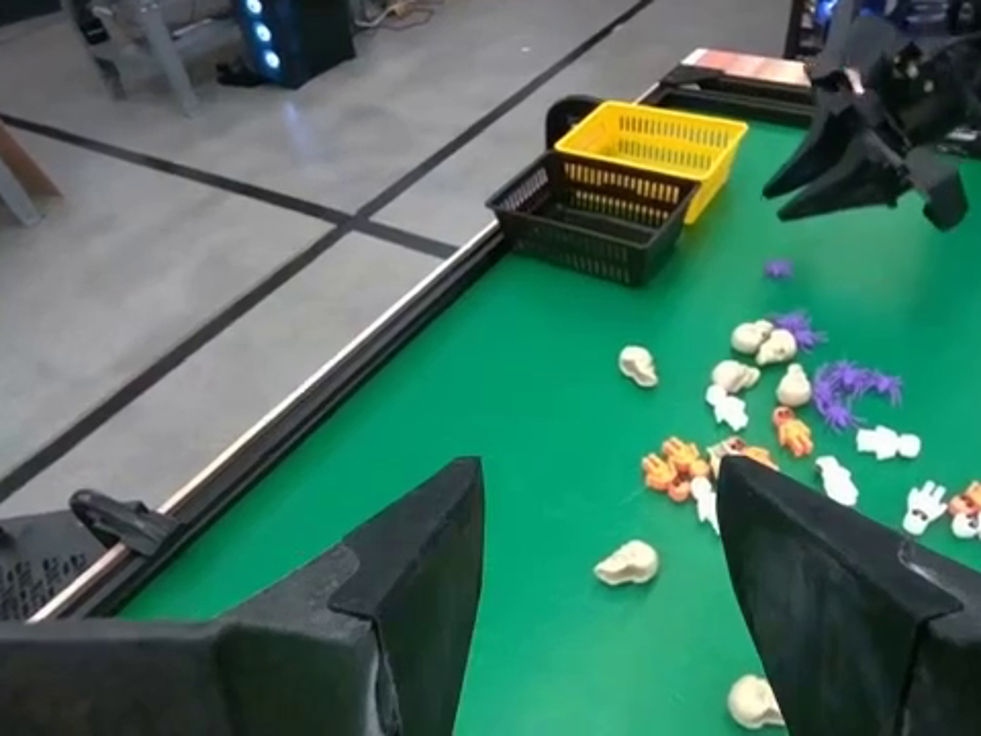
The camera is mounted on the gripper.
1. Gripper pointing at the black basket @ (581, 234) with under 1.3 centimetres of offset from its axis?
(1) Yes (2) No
2
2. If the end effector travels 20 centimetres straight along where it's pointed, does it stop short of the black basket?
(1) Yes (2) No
1
